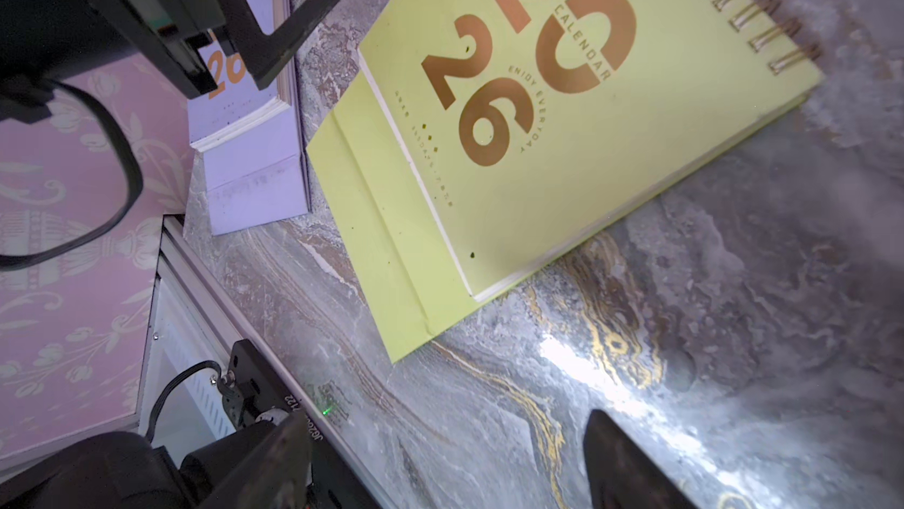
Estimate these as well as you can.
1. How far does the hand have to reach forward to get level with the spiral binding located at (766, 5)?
7.3 centimeters
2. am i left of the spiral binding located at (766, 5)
Yes
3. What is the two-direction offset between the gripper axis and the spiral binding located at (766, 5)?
Right by 10.4 centimeters and up by 9.5 centimeters
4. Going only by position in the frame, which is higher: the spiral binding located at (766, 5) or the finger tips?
The spiral binding located at (766, 5)
